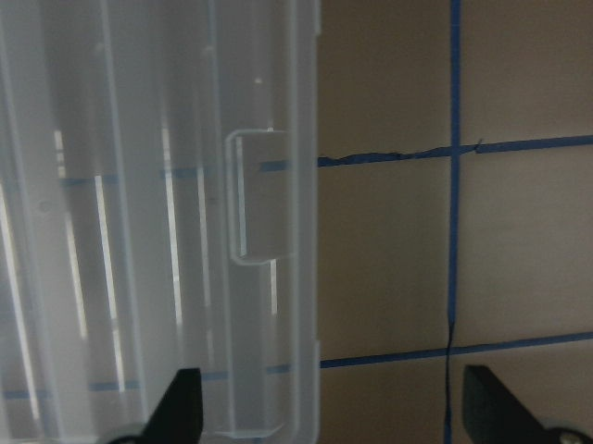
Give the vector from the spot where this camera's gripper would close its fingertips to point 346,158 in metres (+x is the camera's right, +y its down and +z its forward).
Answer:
(0.037, -0.124, 0.294)

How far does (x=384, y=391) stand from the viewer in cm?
52.0

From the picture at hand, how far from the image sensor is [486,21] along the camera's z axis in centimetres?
43.0

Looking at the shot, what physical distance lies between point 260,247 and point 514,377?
35.4 centimetres

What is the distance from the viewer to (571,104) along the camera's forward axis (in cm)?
45.4

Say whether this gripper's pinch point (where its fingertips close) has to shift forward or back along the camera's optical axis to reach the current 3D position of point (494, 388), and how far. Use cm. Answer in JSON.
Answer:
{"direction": "back", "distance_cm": 3.2}

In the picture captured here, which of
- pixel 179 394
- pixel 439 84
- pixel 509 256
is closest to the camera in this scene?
pixel 179 394

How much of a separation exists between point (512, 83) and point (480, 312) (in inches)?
10.18

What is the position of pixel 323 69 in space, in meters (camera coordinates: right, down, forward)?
(0.022, -0.151, 0.432)

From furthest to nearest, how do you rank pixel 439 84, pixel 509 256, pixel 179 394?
pixel 509 256, pixel 439 84, pixel 179 394

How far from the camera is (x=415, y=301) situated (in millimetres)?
497

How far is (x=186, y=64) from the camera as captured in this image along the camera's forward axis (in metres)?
0.423

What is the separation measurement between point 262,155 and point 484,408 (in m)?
0.355

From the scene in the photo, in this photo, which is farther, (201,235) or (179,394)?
(201,235)

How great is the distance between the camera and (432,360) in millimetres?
516

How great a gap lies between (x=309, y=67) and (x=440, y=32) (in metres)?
0.137

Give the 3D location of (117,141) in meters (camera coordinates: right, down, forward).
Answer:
(-0.188, -0.080, 0.435)

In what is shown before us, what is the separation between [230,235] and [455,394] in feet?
1.112

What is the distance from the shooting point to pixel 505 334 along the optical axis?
513mm

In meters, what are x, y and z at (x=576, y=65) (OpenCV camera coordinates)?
(0.287, -0.161, 0.445)

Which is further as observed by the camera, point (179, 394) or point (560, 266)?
point (560, 266)

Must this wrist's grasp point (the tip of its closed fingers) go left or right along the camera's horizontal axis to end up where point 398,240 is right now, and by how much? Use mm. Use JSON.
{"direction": "right", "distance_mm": 97}

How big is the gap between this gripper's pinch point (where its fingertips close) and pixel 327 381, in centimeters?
37.9

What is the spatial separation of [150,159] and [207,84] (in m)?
0.096

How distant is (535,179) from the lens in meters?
0.471

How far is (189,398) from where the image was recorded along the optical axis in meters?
0.129
